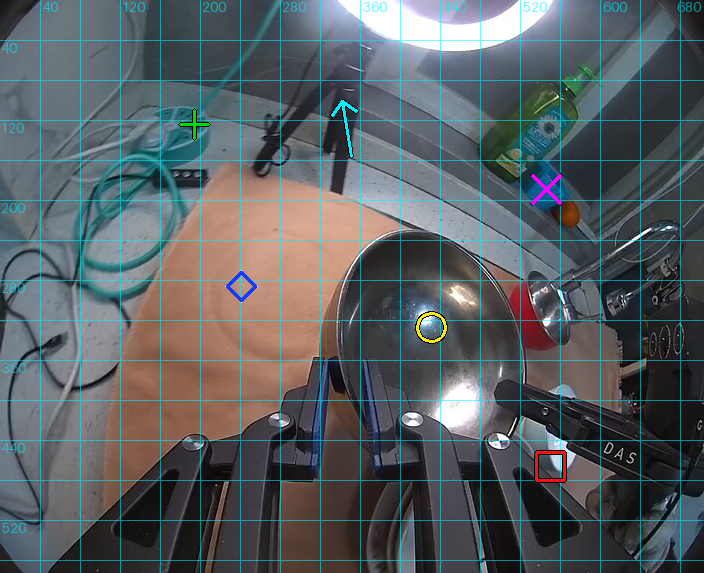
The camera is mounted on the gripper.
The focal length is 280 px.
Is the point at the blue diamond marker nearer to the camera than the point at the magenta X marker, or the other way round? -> The point at the blue diamond marker.
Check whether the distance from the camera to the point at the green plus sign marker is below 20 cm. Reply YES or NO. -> NO.
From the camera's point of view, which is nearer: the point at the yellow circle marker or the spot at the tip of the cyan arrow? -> The point at the yellow circle marker.
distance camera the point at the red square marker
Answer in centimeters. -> 20.6 cm.
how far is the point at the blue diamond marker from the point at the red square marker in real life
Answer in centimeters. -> 36.9 cm.
